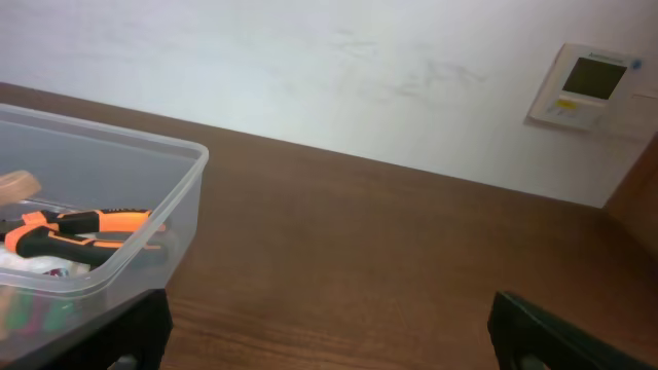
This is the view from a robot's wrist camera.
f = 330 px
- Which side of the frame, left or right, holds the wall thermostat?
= right
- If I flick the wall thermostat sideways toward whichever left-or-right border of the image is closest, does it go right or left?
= right
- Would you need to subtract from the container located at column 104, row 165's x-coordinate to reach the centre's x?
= no
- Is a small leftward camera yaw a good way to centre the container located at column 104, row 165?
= yes
